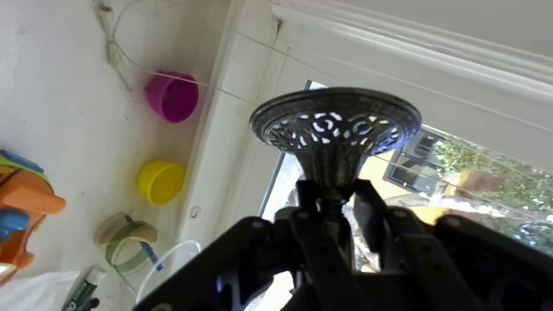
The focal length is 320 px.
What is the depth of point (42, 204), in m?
0.25
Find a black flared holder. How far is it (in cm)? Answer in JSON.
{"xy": [339, 125], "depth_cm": 14.9}
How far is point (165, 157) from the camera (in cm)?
45.1
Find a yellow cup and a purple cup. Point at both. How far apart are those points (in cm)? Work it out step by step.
Yellow cup: pixel (160, 183), depth ≈ 42.5 cm
Purple cup: pixel (172, 96), depth ≈ 39.1 cm
Offset in the image plane ≈ 11.3 cm
Depth offset = 42.5 - 39.1 = 3.4 cm
Total distance = √(offset in the image plane² + depth offset²) = √(11.3² + 3.4²) = 11.8 cm
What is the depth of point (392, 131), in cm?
15.4
